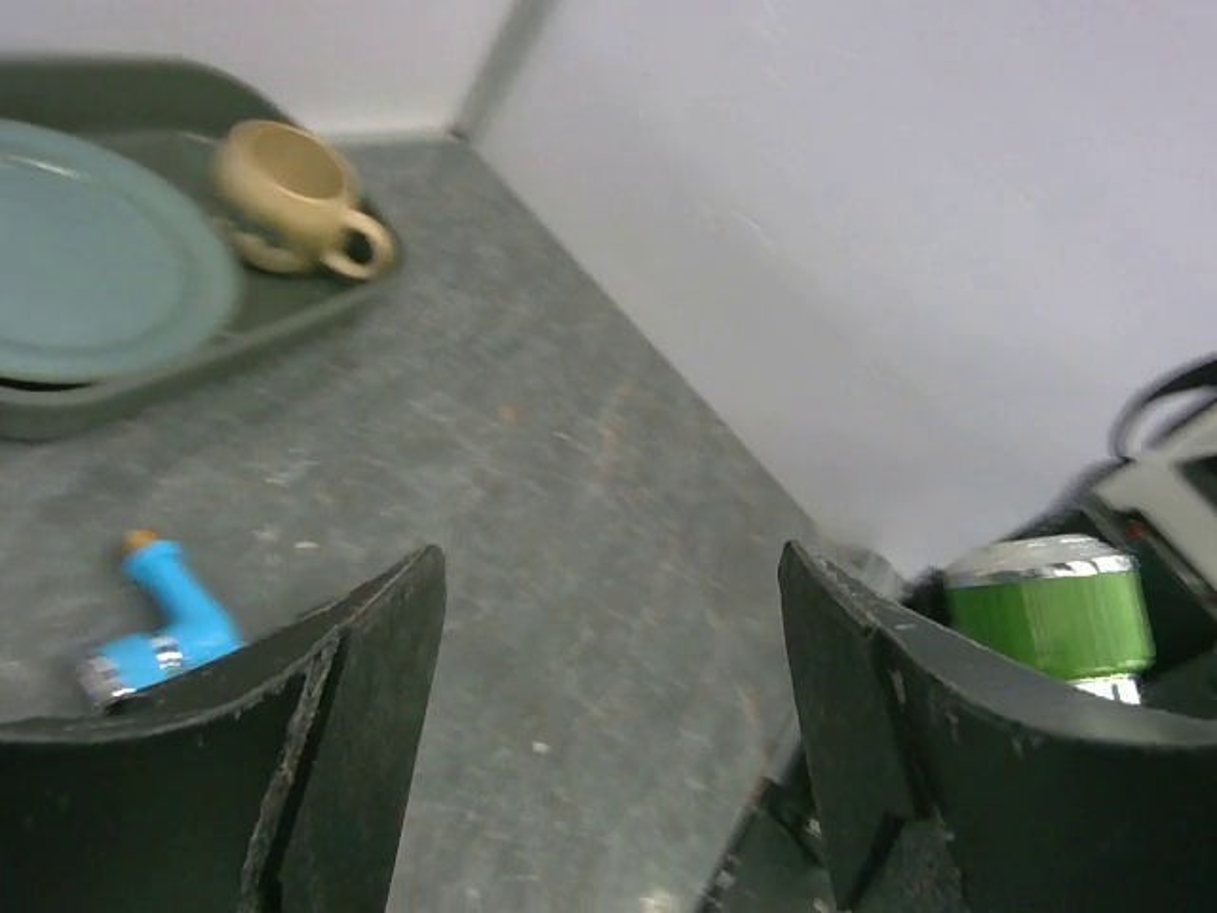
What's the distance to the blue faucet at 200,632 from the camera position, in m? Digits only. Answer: 0.389
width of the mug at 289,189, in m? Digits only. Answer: 0.109
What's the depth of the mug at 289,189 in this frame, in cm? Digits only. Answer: 57.6
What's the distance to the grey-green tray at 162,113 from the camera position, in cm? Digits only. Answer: 59.5
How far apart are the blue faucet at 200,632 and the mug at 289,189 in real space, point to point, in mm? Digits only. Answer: 357
